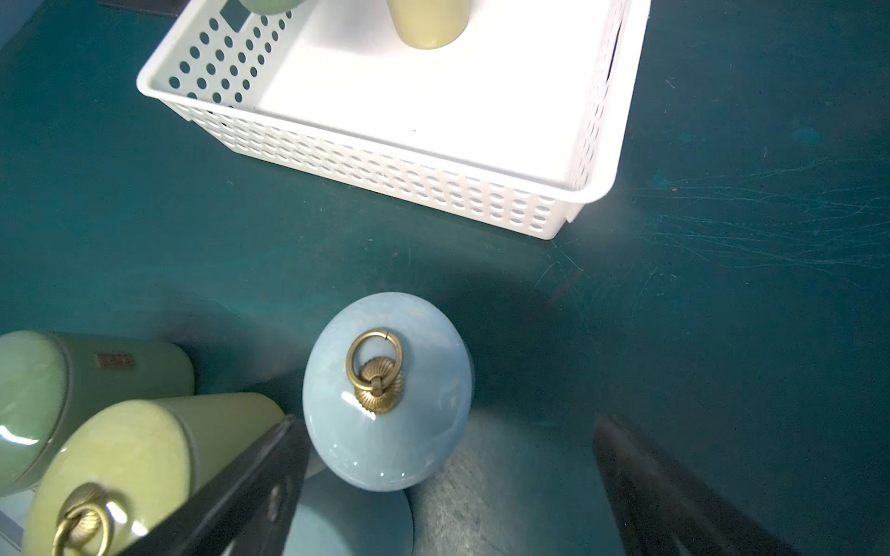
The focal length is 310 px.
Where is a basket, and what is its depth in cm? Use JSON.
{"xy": [477, 128], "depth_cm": 28.7}
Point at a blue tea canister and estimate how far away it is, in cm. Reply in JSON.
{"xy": [387, 383], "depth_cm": 13.4}
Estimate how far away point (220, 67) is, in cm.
27.6
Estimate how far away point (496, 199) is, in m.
0.210
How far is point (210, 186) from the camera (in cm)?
30.0
